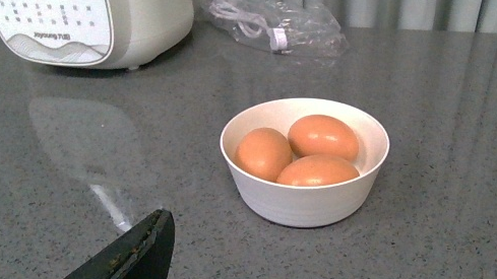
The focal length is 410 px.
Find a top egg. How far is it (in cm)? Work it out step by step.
Location: (316, 133)
Edges: (288, 133), (357, 140)
Size in the image = sqrt((357 - 288)^2 + (140 - 133)^2) = 69 px
Real size ≈ 5.4 cm
Distance = focal length * real size / size in the image = 410 * 5.4 / 69 = 32.1 cm
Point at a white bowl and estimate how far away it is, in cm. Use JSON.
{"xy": [283, 204], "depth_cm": 25.3}
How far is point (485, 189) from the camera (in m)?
0.314
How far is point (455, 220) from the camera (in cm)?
28.3
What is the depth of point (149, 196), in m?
0.302
